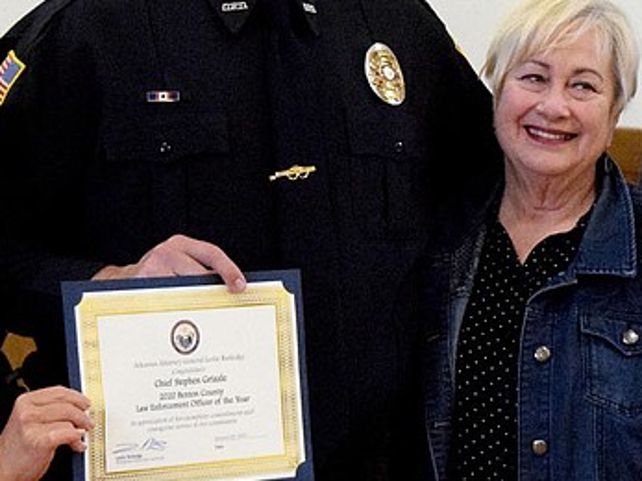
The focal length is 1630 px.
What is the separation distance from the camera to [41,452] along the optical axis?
1925 mm

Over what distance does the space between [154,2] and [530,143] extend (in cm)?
57

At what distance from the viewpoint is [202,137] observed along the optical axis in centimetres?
226

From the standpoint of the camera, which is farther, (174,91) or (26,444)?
(174,91)

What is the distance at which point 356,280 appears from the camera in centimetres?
225

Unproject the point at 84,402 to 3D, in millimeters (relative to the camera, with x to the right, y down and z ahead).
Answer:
(-282, 193, 1959)

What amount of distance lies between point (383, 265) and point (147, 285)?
38 centimetres

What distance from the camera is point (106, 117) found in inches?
89.4

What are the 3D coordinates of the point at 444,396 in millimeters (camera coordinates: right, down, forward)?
(166, 209, 2183)

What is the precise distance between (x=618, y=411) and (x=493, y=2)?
5549mm

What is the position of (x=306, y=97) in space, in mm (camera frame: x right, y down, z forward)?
(-21, -203, 2309)

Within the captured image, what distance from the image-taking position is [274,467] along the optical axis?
2.07 m

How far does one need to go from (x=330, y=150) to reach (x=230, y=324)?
358mm

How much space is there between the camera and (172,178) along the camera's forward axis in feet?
7.41

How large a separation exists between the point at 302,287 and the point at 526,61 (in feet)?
1.43

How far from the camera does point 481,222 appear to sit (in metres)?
2.28

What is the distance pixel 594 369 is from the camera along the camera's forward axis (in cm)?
214

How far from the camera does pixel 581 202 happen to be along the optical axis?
2.26m

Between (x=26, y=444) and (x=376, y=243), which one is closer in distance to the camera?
(x=26, y=444)

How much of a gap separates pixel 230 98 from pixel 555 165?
0.46m
